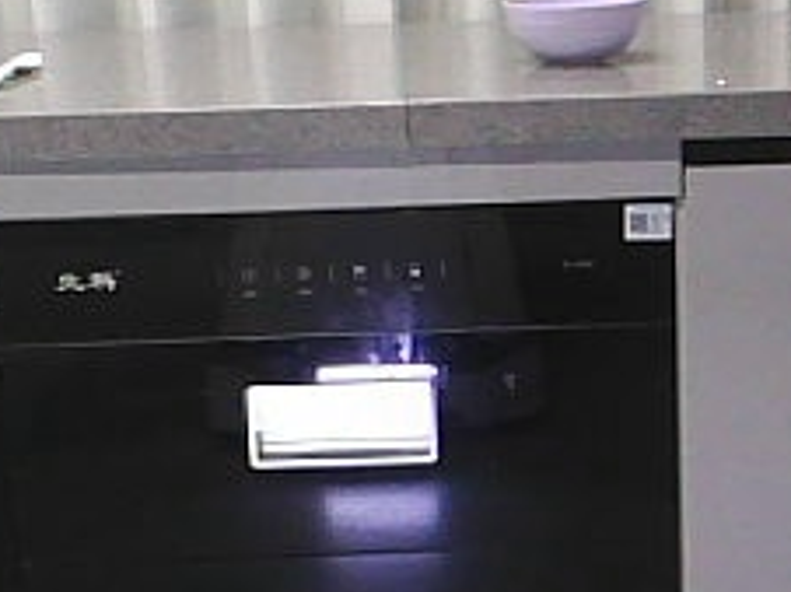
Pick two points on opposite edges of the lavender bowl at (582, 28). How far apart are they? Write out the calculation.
True size ≈ 11.7 cm
Edges: (509, 28), (638, 28)
Size in the image = 638 - 509 = 129 px
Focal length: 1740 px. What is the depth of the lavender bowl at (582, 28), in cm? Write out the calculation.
Depth = focal length * true size / size in the image = 1740 * 11.7 / 129 = 157.8 cm
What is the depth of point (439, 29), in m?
1.919
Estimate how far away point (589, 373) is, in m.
1.503
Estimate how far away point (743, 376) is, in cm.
150.4
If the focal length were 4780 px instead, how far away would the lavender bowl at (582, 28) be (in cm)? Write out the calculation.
Depth = focal length * true size / size in the image = 4780 * 11.7 / 129 = 433.5 cm
